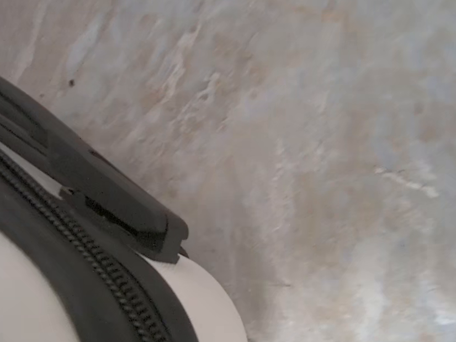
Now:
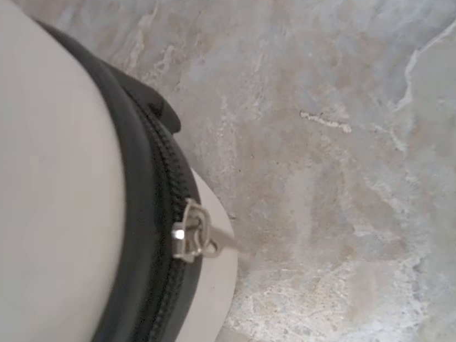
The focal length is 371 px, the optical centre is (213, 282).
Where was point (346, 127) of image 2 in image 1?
[431, 190]
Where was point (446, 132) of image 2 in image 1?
out of view
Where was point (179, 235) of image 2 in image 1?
moved
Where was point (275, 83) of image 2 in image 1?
[343, 129]
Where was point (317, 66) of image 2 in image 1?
[396, 111]
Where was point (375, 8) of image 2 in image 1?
out of view
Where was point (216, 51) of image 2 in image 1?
[271, 83]
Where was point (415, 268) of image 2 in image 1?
out of view
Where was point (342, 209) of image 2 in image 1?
[421, 289]
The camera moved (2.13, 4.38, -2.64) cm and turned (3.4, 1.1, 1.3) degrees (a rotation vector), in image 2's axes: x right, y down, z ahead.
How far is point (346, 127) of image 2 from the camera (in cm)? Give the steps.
Match in image 1: (431, 190)
Lens distortion: small, but non-square pixels can throw off triangulation
Depth ≈ 18.6 cm
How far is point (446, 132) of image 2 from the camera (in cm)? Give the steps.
Match in image 1: out of view, so can't triangulate
Depth ≈ 17.1 cm
